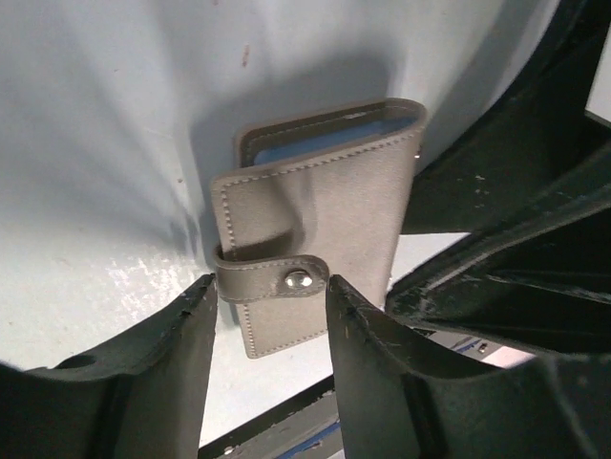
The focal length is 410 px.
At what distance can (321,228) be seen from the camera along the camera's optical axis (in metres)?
0.15

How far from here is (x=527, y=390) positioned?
1.51 inches

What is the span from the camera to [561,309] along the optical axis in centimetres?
13.0

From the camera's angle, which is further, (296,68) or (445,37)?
(445,37)

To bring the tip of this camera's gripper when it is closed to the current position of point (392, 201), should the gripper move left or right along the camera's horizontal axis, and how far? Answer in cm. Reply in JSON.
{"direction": "right", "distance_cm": 4.6}

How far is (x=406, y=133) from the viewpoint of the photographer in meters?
0.14

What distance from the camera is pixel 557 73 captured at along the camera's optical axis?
153mm

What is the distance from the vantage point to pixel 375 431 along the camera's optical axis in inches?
3.10

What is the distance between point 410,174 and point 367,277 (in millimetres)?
54

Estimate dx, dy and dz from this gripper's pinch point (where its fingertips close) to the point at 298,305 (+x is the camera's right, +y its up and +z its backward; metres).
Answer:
(0.009, -0.014, -0.030)

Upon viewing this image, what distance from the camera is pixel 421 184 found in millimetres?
185

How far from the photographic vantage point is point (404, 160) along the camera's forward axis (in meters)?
0.15

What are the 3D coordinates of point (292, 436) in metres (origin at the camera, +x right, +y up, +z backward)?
(-0.010, -0.153, -0.303)

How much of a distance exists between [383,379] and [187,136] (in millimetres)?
87

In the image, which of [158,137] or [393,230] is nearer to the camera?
[158,137]

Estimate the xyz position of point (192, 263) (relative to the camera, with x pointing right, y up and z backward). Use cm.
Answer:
(-4.3, -1.3, -15.2)

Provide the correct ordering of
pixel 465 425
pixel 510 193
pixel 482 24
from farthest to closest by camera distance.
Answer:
pixel 510 193
pixel 482 24
pixel 465 425

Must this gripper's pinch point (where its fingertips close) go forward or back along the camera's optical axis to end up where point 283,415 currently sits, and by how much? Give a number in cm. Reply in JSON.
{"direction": "forward", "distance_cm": 12.8}

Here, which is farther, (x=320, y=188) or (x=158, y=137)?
(x=320, y=188)

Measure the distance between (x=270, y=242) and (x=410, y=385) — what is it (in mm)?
97

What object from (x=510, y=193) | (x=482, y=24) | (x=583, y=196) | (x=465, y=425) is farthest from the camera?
(x=510, y=193)

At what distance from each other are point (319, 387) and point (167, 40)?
24.2 cm

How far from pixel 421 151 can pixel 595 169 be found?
0.269 ft

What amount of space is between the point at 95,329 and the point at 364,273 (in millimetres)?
112

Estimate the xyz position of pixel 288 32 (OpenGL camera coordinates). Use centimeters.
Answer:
(-0.5, 5.7, -11.9)

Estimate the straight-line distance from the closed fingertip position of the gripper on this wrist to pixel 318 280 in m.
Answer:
0.02

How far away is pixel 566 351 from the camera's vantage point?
0.13 meters
